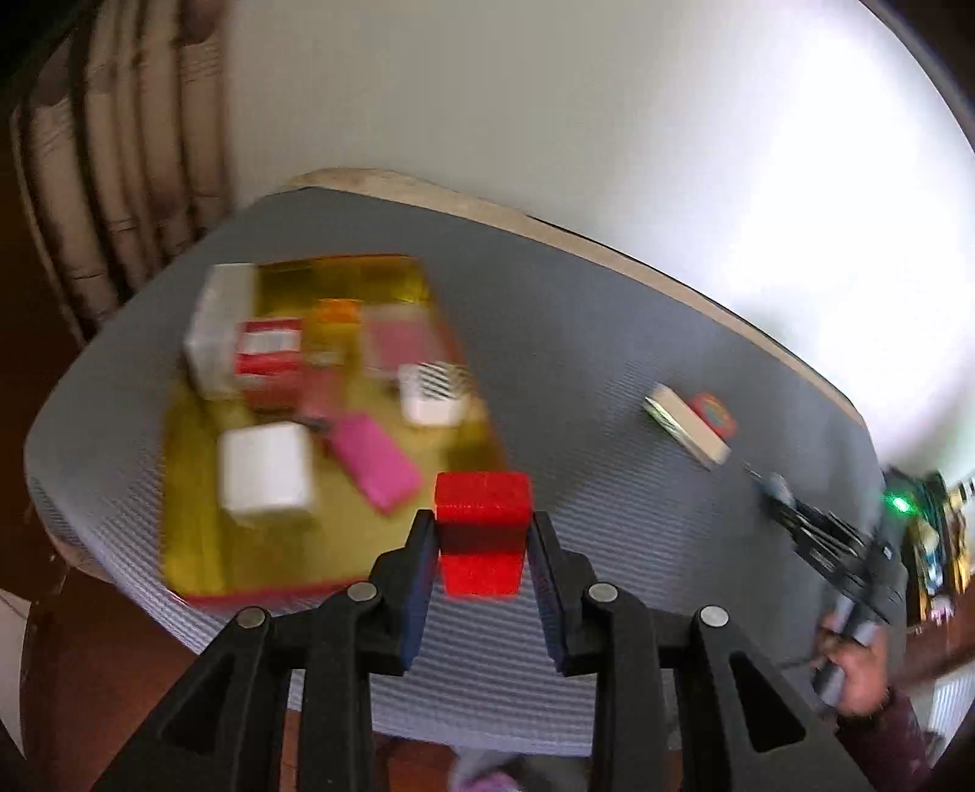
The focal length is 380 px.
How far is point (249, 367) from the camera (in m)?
0.189
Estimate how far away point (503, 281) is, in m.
0.365
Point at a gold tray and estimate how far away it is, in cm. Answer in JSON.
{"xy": [221, 562], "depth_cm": 16.4}
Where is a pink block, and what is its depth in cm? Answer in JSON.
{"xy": [364, 449], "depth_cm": 20.4}
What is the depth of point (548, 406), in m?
0.283
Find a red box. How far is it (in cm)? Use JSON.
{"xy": [269, 345], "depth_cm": 19.7}
